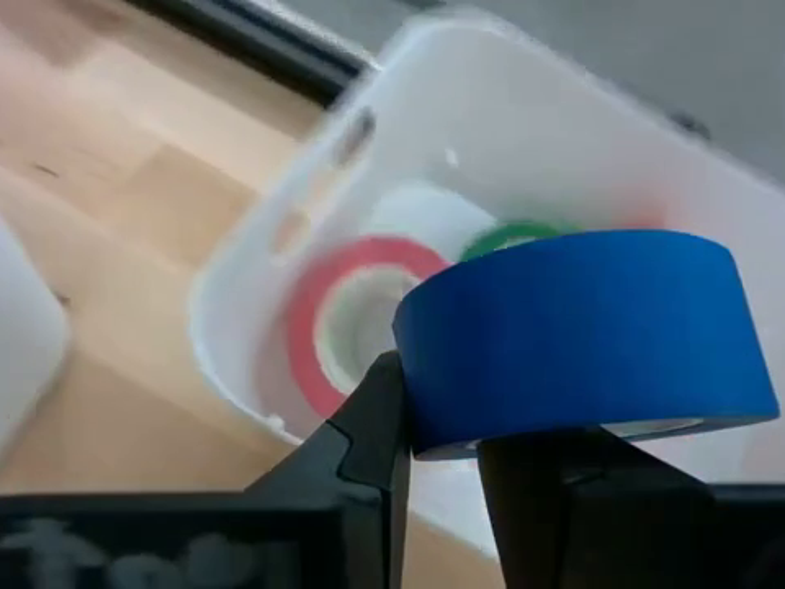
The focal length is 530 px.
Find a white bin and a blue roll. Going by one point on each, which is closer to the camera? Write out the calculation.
White bin: at (509, 139), depth ≈ 19.5 cm
Blue roll: at (583, 329), depth ≈ 7.0 cm
Comparison: 7.0 < 19.5
Closer to the camera: blue roll
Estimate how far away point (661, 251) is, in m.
0.074
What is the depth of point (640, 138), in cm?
17.1
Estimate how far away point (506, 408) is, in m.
0.072
